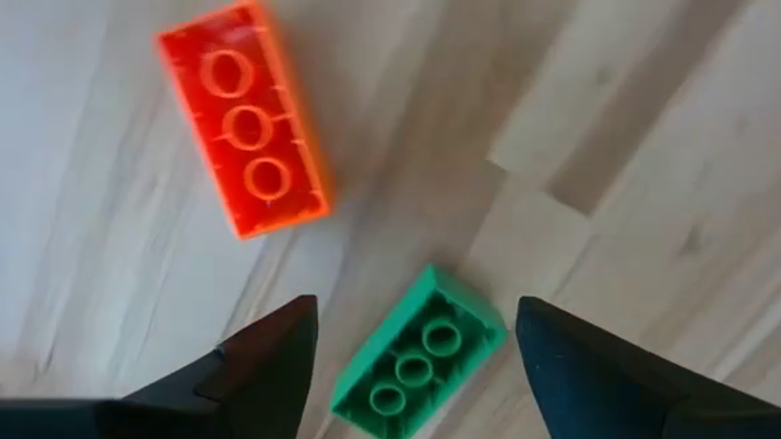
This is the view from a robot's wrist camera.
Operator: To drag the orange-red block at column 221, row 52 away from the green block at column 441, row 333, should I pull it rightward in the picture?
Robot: No.
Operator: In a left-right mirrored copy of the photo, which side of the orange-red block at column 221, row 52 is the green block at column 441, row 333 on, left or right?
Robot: Left.
